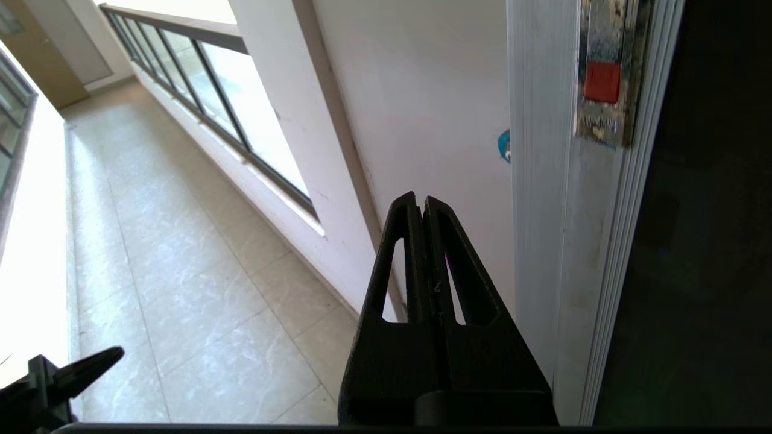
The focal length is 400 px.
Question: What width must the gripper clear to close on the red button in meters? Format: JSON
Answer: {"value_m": 0.013}

